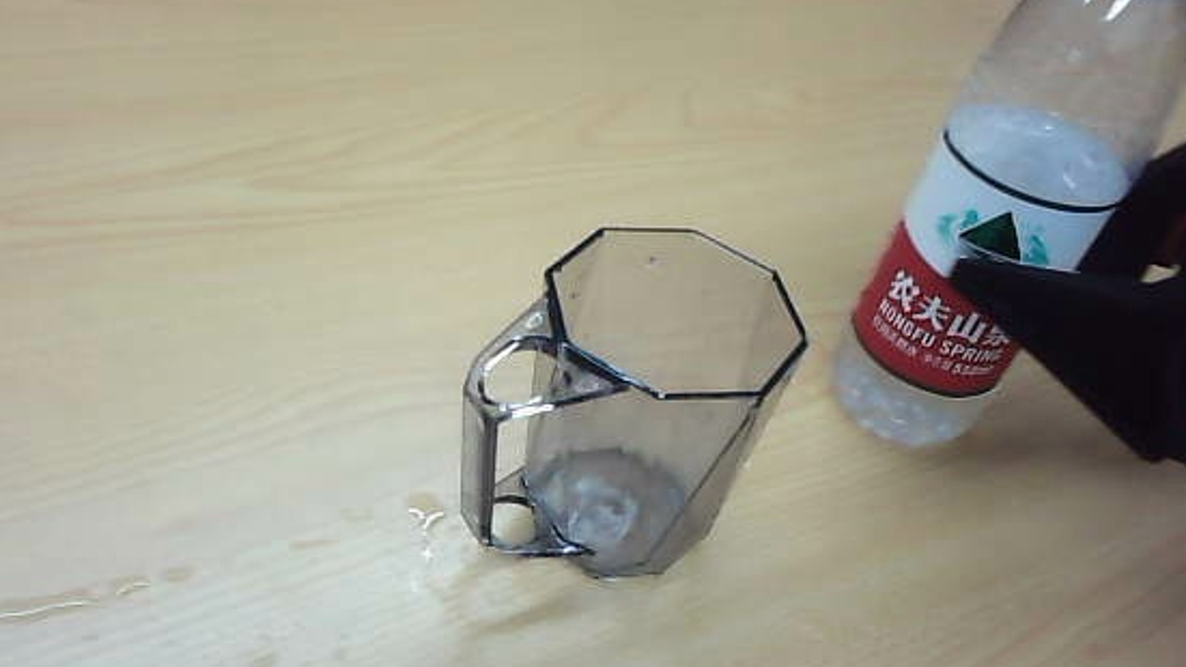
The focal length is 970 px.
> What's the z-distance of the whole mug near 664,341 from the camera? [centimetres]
34.8 centimetres
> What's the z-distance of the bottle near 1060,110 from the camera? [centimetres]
31.9 centimetres
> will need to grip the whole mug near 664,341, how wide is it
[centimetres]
8.9 centimetres
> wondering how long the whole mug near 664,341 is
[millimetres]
128 millimetres
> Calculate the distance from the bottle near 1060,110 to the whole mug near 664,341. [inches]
5.8 inches
